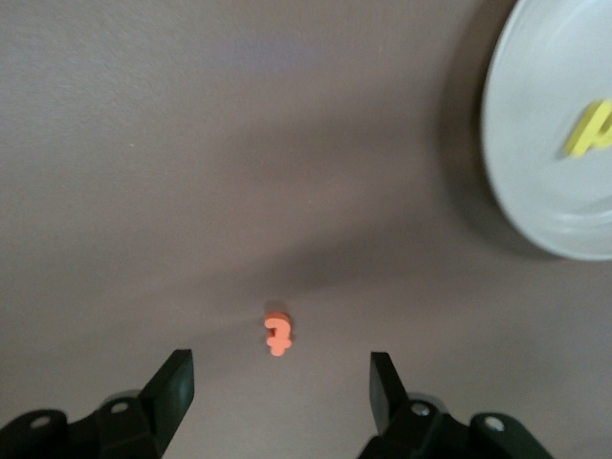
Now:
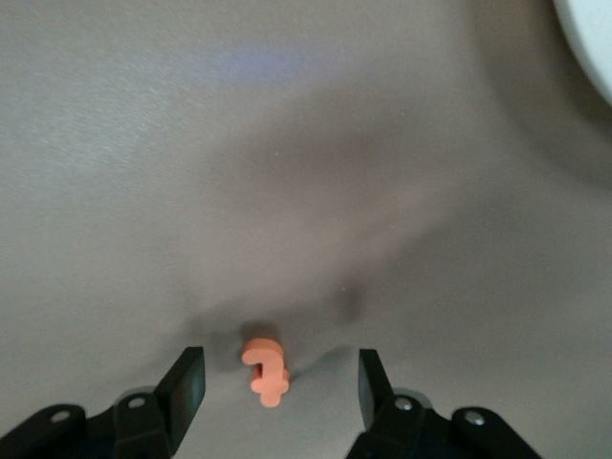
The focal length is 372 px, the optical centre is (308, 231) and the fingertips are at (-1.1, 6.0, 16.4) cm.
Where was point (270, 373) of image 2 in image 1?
[281, 334]
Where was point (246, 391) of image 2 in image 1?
[261, 344]
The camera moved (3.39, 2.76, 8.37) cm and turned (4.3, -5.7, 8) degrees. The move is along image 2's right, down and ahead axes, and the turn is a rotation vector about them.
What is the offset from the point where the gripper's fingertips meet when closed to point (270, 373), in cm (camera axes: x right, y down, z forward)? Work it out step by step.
In image 1: (281, 334)
Lens distortion: small
Corrected for the turn = (281, 334) rotated by (-4.3, 5.7, -8) degrees = (335, 365)
Parallax in x = 335 - 270 = 65 px
Pixels from centre = 335 - 308 = 27 px
Depth = (focal length × move right - pixels from centre × move ahead) / parallax = (372 × 3.39 - 27 × 8.37) / 65 = (1261.08 - 225.99) / 65 = 1035.09 / 65 = 15.9 cm
Right of the camera = (x - centre x) × depth / focal length = (270 - 308) × 15.9 / 372 = -1.6 cm
Down from the camera = (y - centre y) × depth / focal length = (373 - 231) × 15.9 / 372 = 6.1 cm
Offset = (right, down, depth) - fingertips = (-1.6, 6.1, 15.9) - (-1.1, 6.0, 16.4) = (-0.5, 0.1, -0.5) cm
If I closed now, would that point be between the fingertips? yes
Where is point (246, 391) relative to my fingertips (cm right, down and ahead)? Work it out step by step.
In image 1: (261, 344)
Lens distortion: small
Corrected for the turn = (261, 344) rotated by (-4.3, 5.7, -8) degrees = (316, 377)
Parallax in x = 316 - 246 = 70 px
Pixels from centre = 316 - 308 = 8 px
Depth = (focal length × move right - pixels from centre × move ahead) / parallax = (372 × 3.39 - 8 × 8.37) / 70 = (1261.08 - 66.96) / 70 = 1194.12 / 70 = 17.1 cm
Right of the camera = (x - centre x) × depth / focal length = (246 - 308) × 17.1 / 372 = -2.9 cm
Down from the camera = (y - centre y) × depth / focal length = (391 - 231) × 17.1 / 372 = 7.4 cm
Offset = (right, down, depth) - fingertips = (-2.9, 7.4, 17.1) - (-1.1, 6.0, 16.4) = (-1.8, 1.4, 0.7) cm
If I closed now, would that point be between the fingertips? maybe
